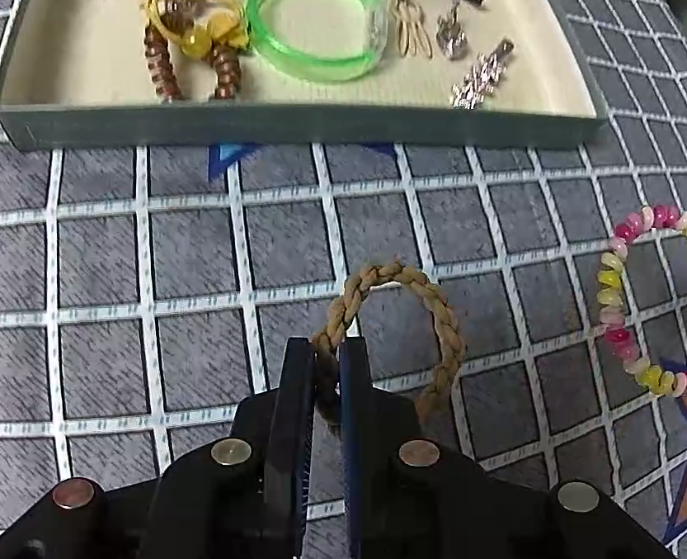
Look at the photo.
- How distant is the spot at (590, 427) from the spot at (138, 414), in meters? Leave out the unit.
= 0.199
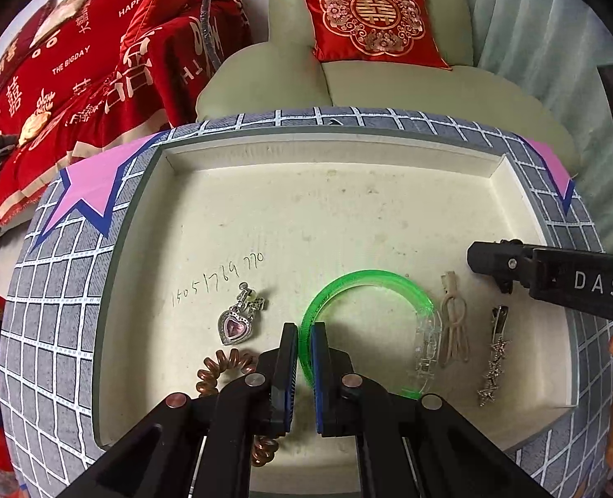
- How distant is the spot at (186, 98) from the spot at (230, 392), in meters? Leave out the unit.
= 0.666
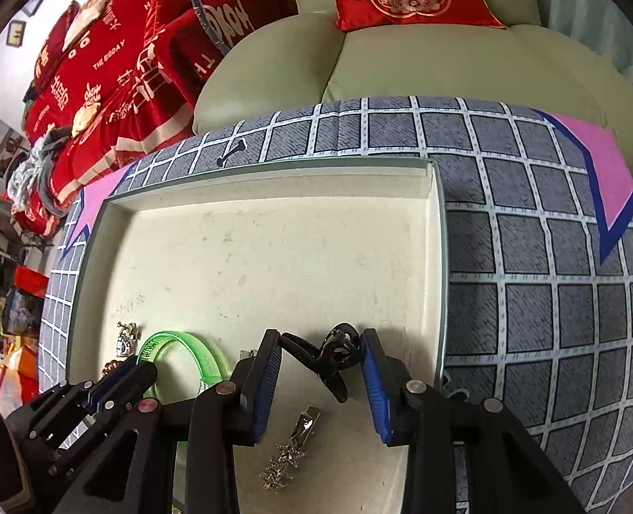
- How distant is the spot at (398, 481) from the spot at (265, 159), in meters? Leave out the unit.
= 0.226
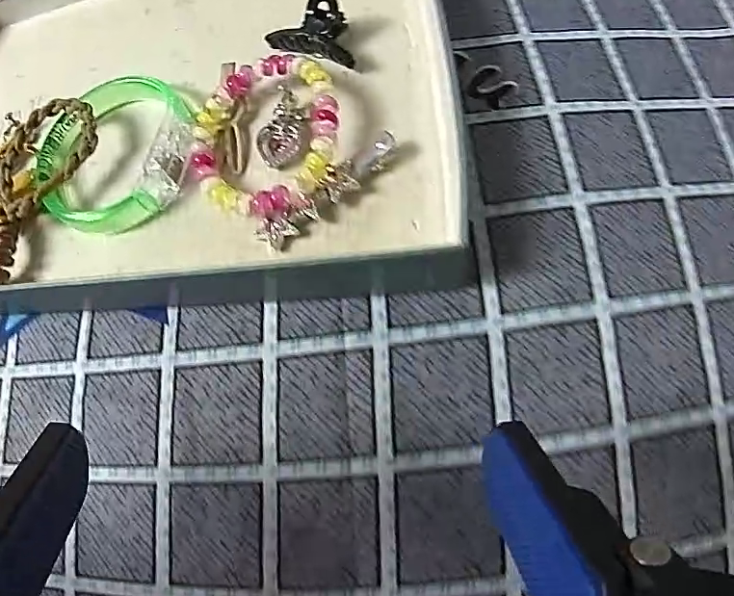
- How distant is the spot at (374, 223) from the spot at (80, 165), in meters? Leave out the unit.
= 0.129
